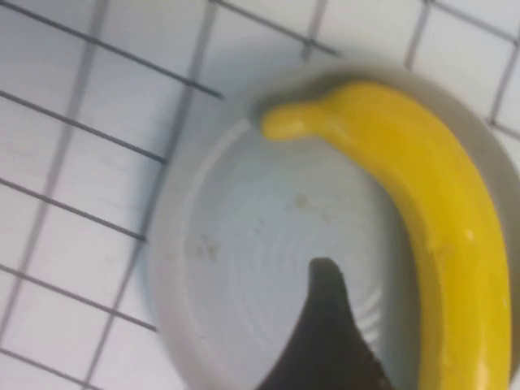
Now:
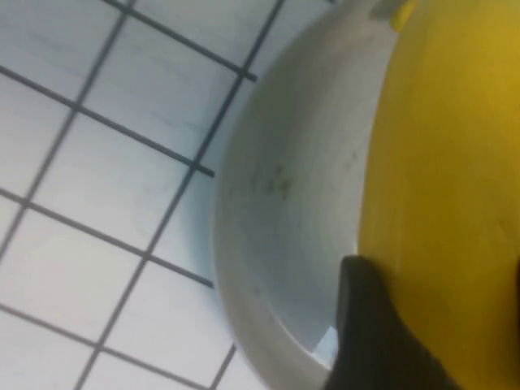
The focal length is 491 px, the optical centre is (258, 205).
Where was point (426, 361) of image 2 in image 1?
on the gripper
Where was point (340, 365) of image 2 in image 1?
on the gripper
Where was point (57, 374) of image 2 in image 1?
out of view
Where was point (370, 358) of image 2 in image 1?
on the gripper
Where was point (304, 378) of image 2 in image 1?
out of view
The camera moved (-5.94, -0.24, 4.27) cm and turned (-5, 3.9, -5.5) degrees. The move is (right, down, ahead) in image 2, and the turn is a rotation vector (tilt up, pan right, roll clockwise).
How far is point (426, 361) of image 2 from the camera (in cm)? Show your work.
Match in image 1: it moves with the camera, so can't triangulate
Estimated depth ≈ 7.5 cm
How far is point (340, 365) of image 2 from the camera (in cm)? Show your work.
Match in image 1: it moves with the camera, so can't triangulate
Estimated depth ≈ 7.4 cm
